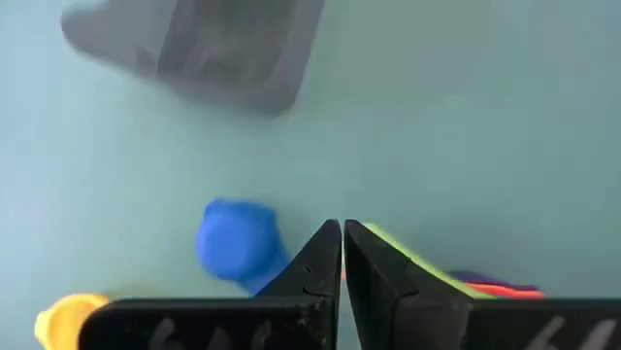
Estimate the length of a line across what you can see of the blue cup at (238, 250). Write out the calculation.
True size: about 5.8 cm
Edge pixels: (225, 279), (261, 205)
Apparent size = sqrt((261 - 225)^2 + (279 - 205)^2) = 82 px
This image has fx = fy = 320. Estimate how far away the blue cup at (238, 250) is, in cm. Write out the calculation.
Distance from the camera = focal length * true size / apparent size = 320 * 5.8 / 82 = 22.6 cm
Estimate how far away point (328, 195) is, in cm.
24.3
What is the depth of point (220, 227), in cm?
20.9
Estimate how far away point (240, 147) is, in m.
0.25
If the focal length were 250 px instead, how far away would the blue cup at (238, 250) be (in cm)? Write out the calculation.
Distance from the camera = focal length * true size / apparent size = 250 * 5.8 / 82 = 17.7 cm
